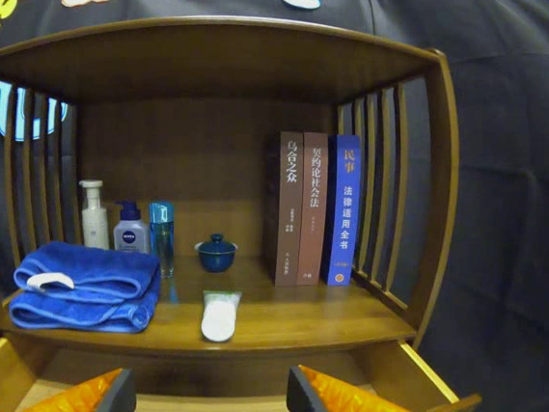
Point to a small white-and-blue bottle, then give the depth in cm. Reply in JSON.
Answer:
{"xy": [129, 227], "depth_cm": 48.6}

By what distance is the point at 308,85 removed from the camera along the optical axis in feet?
1.64

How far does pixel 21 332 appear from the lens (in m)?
0.24

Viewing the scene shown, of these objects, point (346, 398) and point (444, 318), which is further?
point (444, 318)

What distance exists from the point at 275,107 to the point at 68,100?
40.4cm

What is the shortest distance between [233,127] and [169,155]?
0.466ft

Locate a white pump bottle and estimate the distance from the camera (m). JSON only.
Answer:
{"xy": [94, 216], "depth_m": 0.454}

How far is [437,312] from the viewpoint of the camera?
34.47 inches

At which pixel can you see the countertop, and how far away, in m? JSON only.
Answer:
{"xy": [301, 321], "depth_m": 0.367}

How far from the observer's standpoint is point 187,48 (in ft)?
1.07

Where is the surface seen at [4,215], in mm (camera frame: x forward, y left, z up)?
(744, 854, -1)

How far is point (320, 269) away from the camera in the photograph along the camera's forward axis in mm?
527

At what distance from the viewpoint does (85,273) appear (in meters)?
0.33

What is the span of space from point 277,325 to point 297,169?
0.839 feet

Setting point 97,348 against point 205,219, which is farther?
point 205,219

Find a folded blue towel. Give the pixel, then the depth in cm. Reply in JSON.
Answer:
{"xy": [89, 288], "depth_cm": 30.7}

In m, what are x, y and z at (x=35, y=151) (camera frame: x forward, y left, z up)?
(0.394, 0.371, 0.116)

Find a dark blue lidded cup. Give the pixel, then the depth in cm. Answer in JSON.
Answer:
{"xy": [216, 254], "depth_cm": 51.5}

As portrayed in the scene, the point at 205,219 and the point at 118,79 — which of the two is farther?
the point at 205,219

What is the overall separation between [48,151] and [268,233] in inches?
17.18

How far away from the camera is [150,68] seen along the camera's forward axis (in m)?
0.38

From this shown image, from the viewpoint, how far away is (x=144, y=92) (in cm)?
50.3
